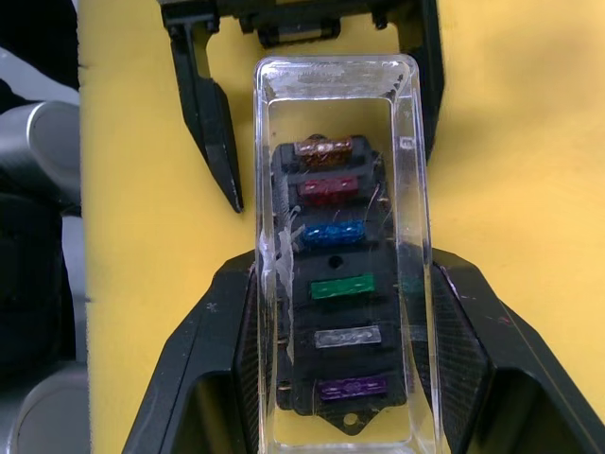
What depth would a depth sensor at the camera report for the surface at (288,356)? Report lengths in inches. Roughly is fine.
4
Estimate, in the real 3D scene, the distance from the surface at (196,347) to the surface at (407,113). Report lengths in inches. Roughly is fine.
3
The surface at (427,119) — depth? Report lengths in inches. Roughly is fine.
5
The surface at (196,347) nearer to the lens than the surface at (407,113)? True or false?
true
